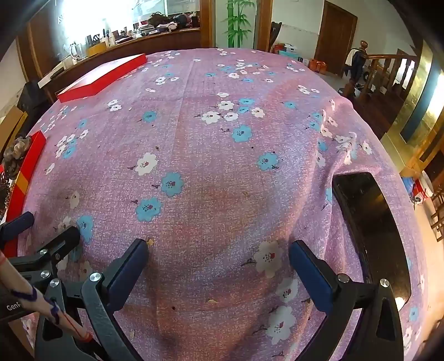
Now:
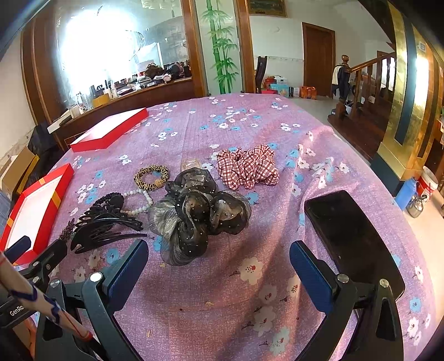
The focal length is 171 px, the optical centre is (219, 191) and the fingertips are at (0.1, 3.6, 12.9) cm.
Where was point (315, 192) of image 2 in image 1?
[341, 167]
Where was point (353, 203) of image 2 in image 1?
[378, 189]
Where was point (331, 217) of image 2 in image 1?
[360, 201]
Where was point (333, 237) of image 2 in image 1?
[361, 225]
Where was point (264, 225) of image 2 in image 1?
[286, 195]
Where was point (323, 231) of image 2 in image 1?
[351, 215]
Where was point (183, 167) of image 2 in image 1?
[183, 114]
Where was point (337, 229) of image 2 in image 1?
[364, 216]
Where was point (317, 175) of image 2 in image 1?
[345, 148]
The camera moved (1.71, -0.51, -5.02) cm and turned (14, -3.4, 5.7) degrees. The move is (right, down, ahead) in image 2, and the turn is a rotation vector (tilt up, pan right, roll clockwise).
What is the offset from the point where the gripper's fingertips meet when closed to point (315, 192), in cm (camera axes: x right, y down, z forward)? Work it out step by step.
Same point in image 1: (341, 167)
Lens distortion: too large to triangulate
Depth by eye ≈ 19.3 cm
Right of the camera ≈ 12.3 cm
Down from the camera ≈ 0.1 cm
Offset = (right, down, depth) − fingertips = (12.3, 0.1, 19.3) − (0.1, 3.6, 12.9) = (12.2, -3.5, 6.4) cm
Is that point where the fingertips would close? no
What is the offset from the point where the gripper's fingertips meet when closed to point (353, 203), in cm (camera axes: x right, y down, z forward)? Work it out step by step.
Same point in image 1: (378, 189)
Lens distortion: too large to triangulate
Depth by eye ≈ 16.9 cm
Right of the camera ≈ 17.3 cm
Down from the camera ≈ 1.5 cm
Offset = (right, down, depth) − fingertips = (17.3, 1.5, 16.9) − (0.1, 3.6, 12.9) = (17.2, -2.1, 4.0) cm
Is that point where the fingertips would close? no
